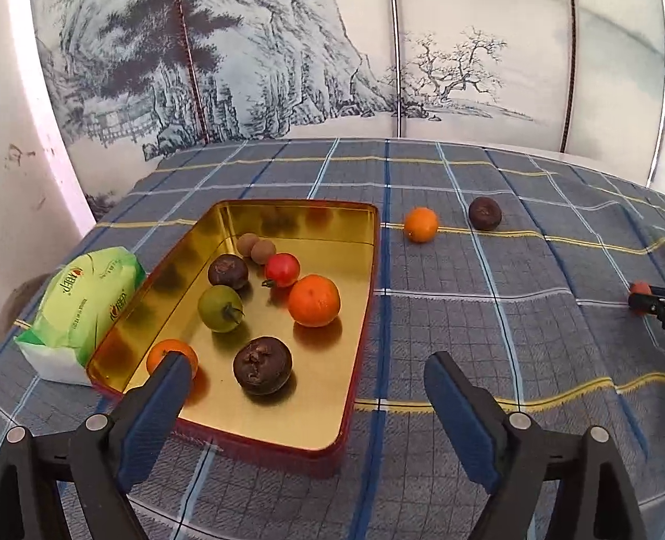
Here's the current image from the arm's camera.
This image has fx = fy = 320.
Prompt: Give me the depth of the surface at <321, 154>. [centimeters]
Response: 55.9 cm.

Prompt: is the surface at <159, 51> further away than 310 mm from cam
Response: Yes.

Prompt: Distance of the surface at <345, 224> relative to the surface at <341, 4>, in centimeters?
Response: 58.6 cm.

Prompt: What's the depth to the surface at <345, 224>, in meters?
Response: 0.321 m.

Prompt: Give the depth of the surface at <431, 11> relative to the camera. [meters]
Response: 0.535 m.

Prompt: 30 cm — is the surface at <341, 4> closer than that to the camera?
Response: No.

